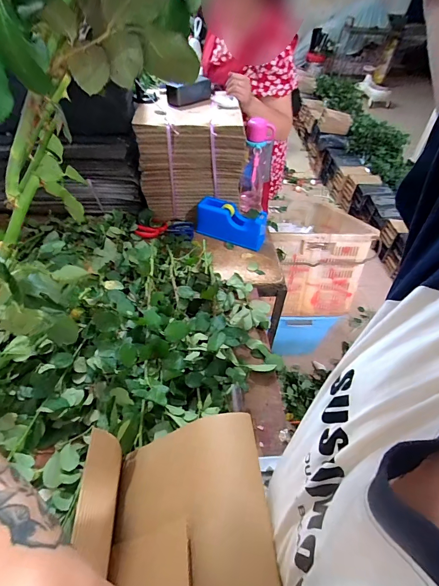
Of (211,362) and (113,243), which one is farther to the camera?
(113,243)

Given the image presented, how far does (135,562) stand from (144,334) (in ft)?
1.148

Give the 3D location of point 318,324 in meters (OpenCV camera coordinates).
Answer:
(0.461, 0.148, 1.511)

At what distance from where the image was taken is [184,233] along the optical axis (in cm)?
98.2

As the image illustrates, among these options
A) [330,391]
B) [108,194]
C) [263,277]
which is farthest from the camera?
[108,194]

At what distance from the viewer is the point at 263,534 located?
0.327 metres

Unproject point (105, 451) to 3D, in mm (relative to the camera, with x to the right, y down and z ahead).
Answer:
(-133, 183, 378)

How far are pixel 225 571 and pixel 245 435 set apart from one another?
124 mm

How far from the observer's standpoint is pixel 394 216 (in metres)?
2.387

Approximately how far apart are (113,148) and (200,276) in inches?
16.14

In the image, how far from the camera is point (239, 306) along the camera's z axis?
764 millimetres

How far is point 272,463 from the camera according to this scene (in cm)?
53.4

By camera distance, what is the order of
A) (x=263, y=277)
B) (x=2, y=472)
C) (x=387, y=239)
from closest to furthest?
(x=2, y=472) → (x=263, y=277) → (x=387, y=239)

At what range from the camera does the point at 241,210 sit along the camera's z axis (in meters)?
1.117

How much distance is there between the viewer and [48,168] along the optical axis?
1.313ft

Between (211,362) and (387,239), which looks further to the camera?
(387,239)

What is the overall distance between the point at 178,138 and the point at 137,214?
26.7cm

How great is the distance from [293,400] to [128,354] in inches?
46.17

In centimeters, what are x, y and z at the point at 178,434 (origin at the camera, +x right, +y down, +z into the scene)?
(-5.1, 17.4, 40.2)

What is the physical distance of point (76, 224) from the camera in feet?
3.273

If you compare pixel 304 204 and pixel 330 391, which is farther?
pixel 304 204

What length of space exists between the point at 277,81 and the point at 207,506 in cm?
128.7

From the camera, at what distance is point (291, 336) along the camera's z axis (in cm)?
154.1
